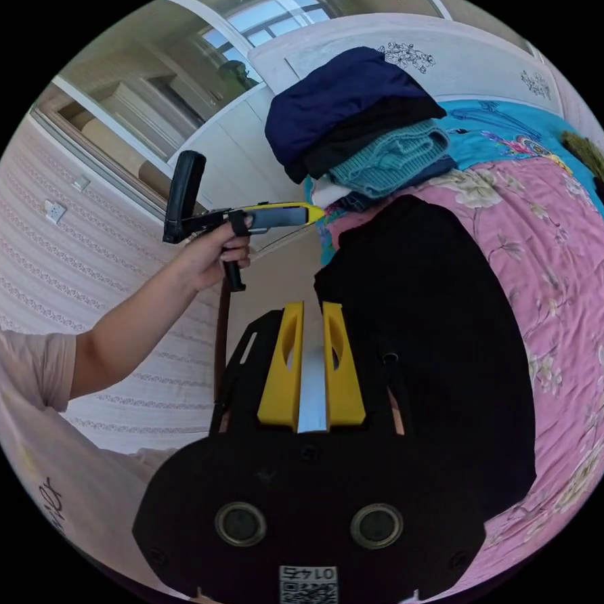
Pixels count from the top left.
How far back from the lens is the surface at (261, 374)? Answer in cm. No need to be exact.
7 cm.
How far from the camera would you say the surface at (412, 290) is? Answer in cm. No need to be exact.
23 cm.
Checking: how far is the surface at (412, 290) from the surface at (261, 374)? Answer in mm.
235 mm.
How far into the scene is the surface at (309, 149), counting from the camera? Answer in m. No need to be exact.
0.30 m.
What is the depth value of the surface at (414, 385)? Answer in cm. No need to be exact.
19 cm.
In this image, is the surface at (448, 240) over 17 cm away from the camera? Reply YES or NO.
YES.
